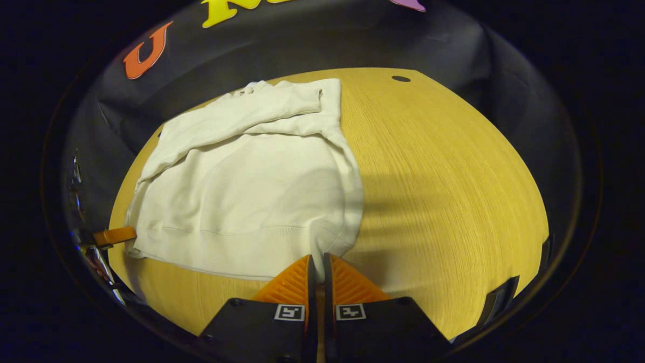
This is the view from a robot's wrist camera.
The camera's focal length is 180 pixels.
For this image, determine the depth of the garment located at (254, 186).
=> Somewhere near 20.0cm.
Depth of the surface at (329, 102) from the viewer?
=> About 27.7cm.
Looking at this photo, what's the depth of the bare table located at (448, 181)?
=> It's about 17.2cm away.
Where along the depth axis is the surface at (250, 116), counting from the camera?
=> Looks like 26.9cm.
